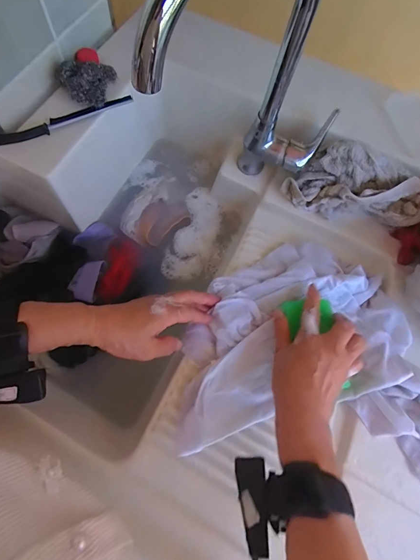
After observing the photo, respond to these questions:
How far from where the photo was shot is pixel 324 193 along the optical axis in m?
0.456

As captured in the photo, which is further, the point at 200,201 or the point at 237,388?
the point at 200,201

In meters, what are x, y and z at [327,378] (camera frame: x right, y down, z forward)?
(0.119, 0.096, 0.361)

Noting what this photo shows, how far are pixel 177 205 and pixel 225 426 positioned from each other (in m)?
0.343

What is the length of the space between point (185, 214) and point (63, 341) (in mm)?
300

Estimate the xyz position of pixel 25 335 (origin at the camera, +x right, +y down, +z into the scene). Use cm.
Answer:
(-17.4, 5.0, 30.9)

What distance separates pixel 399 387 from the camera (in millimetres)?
413

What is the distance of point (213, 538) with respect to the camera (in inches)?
14.56

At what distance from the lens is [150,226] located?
53.9 centimetres

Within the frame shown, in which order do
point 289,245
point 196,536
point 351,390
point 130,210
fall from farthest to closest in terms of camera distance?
point 130,210 > point 289,245 > point 351,390 > point 196,536

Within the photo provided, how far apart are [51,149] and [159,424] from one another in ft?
1.234

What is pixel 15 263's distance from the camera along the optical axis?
1.611 feet

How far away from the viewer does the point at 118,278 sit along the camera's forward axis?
0.515 m

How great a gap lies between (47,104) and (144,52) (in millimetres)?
266

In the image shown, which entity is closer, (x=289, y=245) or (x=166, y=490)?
(x=166, y=490)

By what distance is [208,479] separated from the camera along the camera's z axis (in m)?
0.387

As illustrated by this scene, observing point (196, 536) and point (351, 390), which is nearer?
point (196, 536)

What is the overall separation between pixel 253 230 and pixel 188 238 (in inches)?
4.42

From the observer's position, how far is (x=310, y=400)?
343mm

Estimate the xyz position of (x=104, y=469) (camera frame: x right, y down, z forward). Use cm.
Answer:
(-11.1, 19.1, 36.8)

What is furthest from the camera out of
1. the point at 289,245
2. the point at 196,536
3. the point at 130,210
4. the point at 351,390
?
the point at 130,210

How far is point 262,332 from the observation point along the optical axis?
42.9 cm

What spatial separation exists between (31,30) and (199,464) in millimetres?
519
